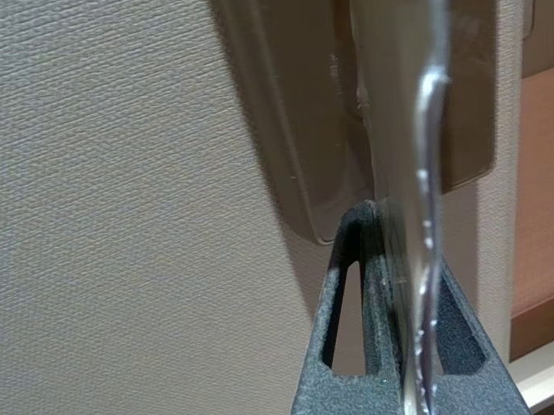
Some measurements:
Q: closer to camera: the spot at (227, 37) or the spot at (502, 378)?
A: the spot at (502, 378)
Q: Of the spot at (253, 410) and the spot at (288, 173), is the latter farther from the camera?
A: no
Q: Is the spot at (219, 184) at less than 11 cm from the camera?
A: no
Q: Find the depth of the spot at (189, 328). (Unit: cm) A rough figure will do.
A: 20 cm
